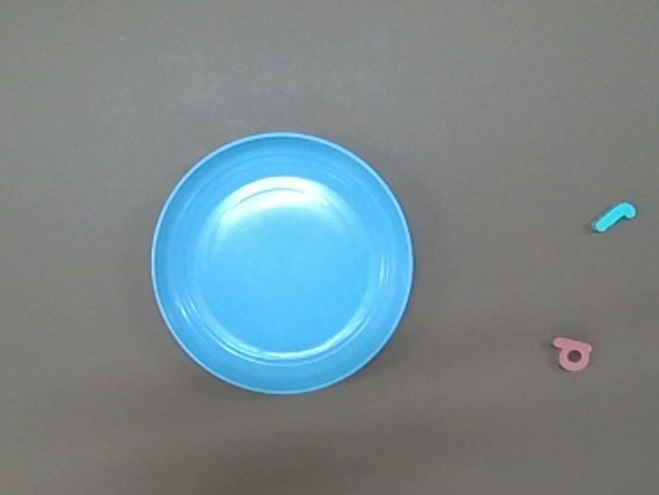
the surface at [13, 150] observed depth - 534 mm.
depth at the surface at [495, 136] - 560 mm.
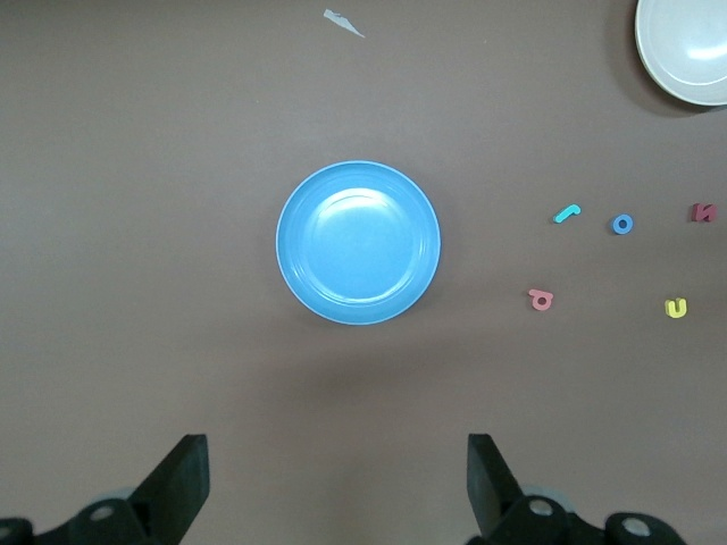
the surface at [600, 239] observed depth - 558 mm.
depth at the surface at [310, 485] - 599 mm.
